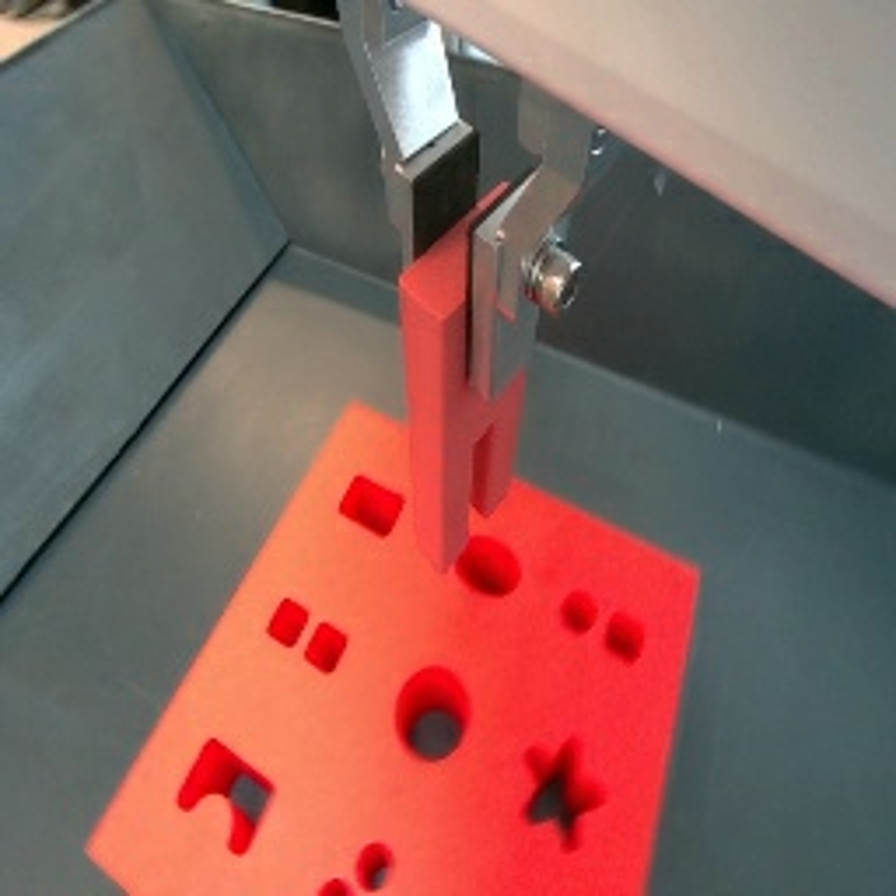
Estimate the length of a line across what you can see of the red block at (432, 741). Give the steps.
True size ≈ 22.7 cm
Edge pixels: (215, 632), (650, 850)
Apparent size = √((650 - 215)² + (850 - 632)²) = 487 px
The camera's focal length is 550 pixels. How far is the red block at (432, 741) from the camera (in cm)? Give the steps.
Depth = focal length × true size / apparent size = 550 × 22.7 / 487 = 25.6 cm
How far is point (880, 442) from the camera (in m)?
0.369
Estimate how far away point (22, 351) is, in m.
0.381
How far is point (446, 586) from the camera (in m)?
0.300
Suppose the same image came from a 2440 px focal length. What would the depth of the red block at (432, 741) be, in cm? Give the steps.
Depth = focal length × true size / apparent size = 2440 × 22.7 / 487 = 113.7 cm
